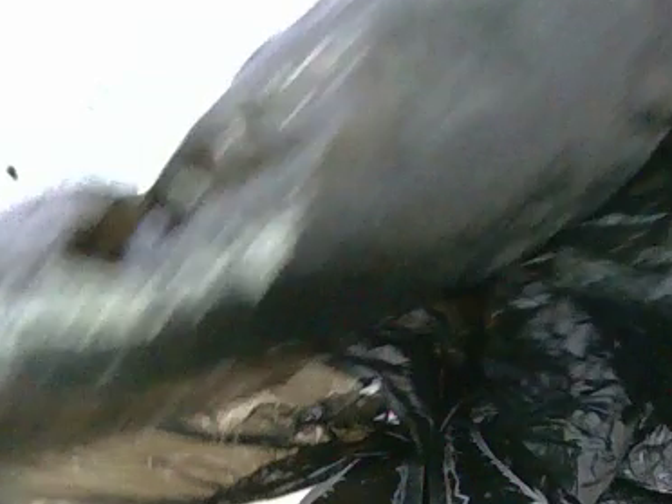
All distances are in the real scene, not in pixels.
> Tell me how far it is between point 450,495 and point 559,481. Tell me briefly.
Around 3.3 cm, point to point.
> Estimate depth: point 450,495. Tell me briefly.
9.1 cm.
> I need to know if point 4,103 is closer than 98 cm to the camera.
yes
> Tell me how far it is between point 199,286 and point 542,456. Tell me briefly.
About 6.5 cm, straight-line.
